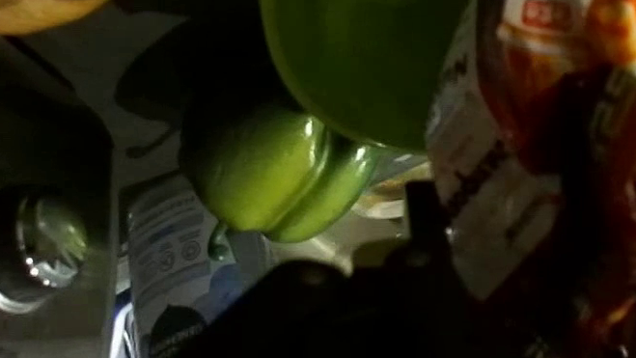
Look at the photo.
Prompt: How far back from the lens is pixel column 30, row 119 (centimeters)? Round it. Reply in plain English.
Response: Seen from the camera, pixel column 30, row 119 lies at a depth of 25 cm.

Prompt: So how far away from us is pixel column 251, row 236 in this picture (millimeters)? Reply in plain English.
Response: The depth of pixel column 251, row 236 is 373 mm.

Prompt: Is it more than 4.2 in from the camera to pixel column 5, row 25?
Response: yes

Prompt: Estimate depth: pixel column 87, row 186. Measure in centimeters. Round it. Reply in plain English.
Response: Pixel column 87, row 186 sits 27 cm from the camera.

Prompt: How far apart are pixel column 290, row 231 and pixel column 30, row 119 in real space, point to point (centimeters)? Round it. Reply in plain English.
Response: From pixel column 290, row 231 to pixel column 30, row 119 it is 11 cm.

